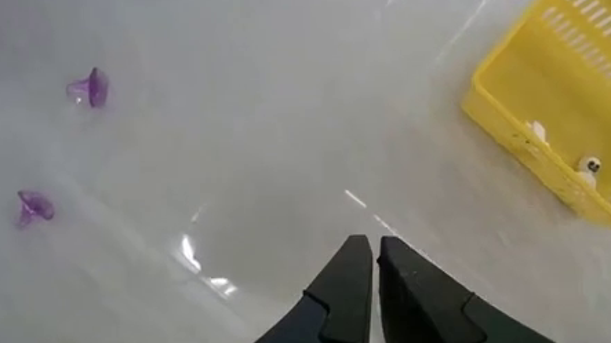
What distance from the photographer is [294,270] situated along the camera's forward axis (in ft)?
0.95

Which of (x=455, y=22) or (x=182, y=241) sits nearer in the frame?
(x=182, y=241)

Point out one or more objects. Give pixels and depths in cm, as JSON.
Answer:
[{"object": "yellow basket", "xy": [606, 92], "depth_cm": 31.4}]

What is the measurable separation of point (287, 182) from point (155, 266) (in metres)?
0.10

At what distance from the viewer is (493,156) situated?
30.8 cm

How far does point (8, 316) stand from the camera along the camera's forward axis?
0.907 feet

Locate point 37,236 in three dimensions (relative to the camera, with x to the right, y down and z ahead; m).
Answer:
(-0.160, 0.039, 0.282)

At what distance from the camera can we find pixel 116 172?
289mm

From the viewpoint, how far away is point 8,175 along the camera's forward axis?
0.935 feet

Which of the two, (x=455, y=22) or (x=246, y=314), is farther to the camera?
(x=455, y=22)

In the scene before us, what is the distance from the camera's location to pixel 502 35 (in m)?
0.32

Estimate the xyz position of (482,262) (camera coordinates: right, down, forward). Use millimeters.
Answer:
(122, 63, 299)

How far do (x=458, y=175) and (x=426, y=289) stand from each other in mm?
245

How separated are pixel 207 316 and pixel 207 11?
7.71 inches

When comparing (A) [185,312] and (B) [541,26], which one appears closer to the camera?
(A) [185,312]

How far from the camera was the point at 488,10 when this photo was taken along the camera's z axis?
0.32m

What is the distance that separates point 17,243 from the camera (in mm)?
281

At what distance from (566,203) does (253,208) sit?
0.22 metres
